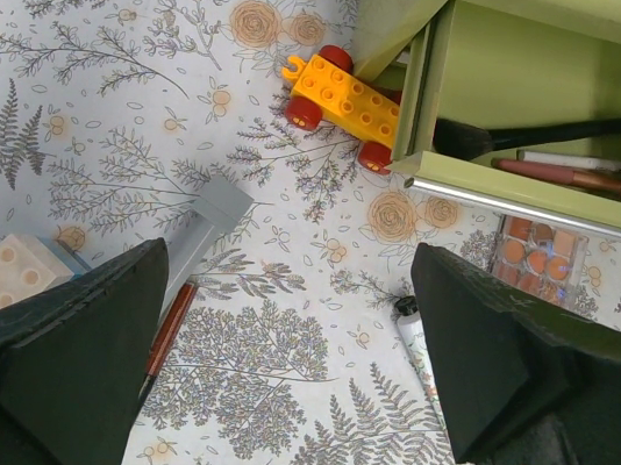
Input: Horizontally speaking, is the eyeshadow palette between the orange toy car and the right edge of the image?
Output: yes
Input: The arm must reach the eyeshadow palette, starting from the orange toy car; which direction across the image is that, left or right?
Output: right
